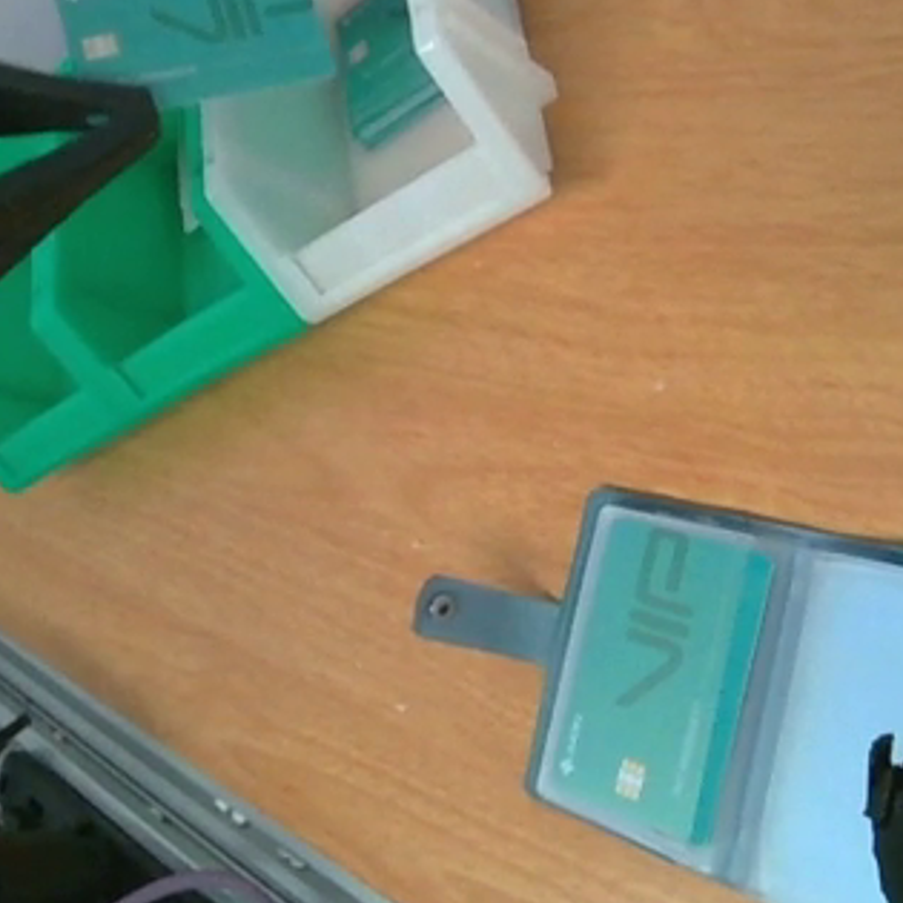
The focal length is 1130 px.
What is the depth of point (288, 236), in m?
0.45
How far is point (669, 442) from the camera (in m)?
0.36
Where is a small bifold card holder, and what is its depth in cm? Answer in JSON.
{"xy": [732, 657], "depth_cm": 32.1}
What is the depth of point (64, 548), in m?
0.61
